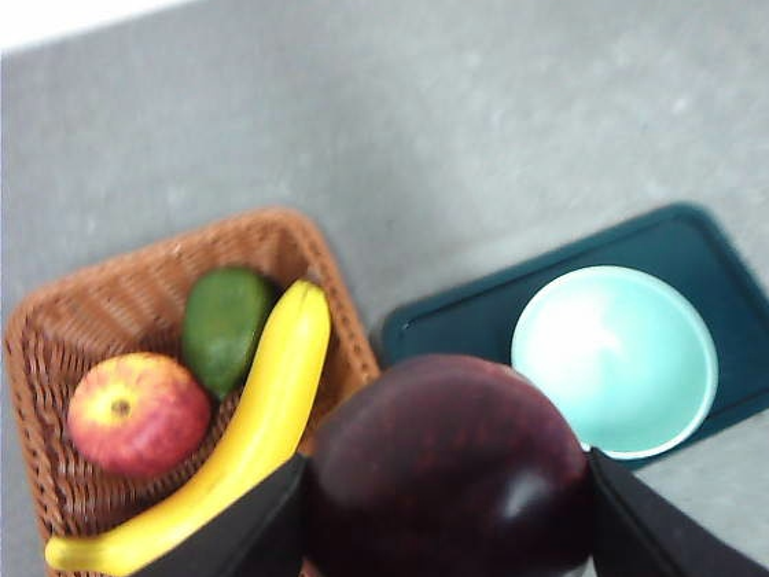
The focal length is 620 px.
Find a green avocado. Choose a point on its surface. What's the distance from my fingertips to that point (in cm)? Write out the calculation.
Where the fingertips would meet: pixel (454, 469), depth ≈ 12.3 cm
Green avocado: pixel (223, 326), depth ≈ 37.5 cm
Ahead = object depth − fingertip depth = 37.5 − 12.3 = 25.2 cm
Right of the fingertips ≈ -13.7 cm
Down from the fingertips ≈ -2.6 cm
Distance = √(ahead² + right² + down²) = √(25.2² + (-13.7)² + (-2.6)²) = 28.8 cm
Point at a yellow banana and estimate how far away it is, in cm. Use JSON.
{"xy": [235, 449], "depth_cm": 36.0}
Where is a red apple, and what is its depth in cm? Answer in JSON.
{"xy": [139, 414], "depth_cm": 34.3}
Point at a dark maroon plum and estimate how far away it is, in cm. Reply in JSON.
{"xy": [446, 504], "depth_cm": 9.6}
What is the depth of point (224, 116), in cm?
51.4
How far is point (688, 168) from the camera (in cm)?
50.3
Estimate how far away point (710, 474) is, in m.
0.412
